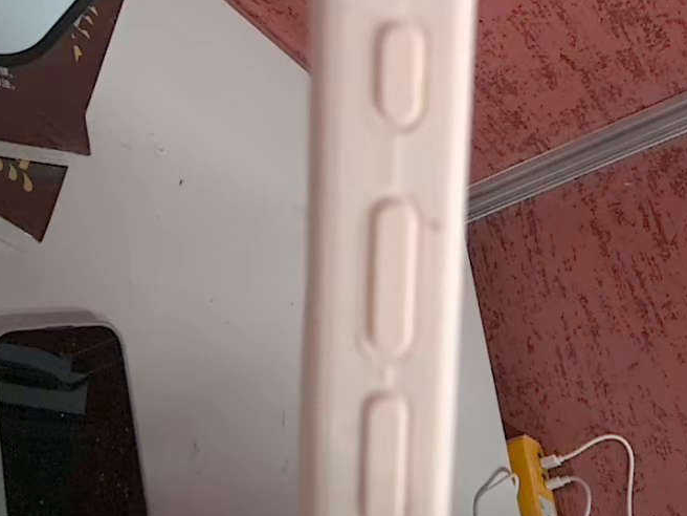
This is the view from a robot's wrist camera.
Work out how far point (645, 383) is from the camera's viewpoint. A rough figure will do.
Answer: 80 centimetres, roughly.
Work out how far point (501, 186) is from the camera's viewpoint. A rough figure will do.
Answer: 94 centimetres, roughly.
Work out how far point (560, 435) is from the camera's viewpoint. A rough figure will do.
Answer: 84 centimetres, roughly.
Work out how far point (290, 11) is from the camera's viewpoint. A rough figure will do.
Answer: 65 centimetres, roughly.
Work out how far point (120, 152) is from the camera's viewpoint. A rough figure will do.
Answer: 42 centimetres, roughly.
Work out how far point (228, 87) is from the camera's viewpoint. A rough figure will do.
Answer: 54 centimetres, roughly.
